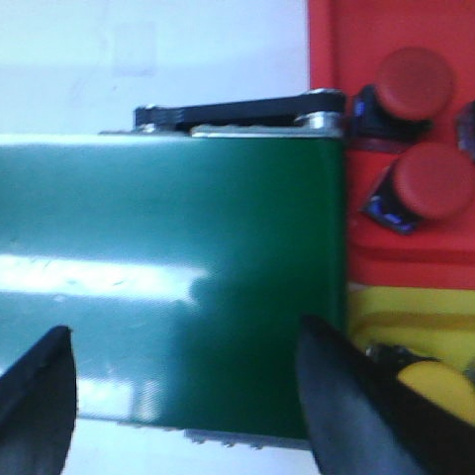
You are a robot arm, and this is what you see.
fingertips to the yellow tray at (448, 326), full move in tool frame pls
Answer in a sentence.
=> It's 15.4 centimetres to the right, 8.6 centimetres down and 15.5 centimetres forward.
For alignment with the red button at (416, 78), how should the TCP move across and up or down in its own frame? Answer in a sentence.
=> The gripper should go 11.2 centimetres to the right and 5.4 centimetres up.
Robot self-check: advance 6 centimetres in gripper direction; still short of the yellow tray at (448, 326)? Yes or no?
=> Yes
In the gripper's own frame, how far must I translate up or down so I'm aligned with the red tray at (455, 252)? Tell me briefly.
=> Move the gripper 4.8 centimetres down.
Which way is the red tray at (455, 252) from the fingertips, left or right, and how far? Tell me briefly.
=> 16.2 centimetres to the right, roughly.
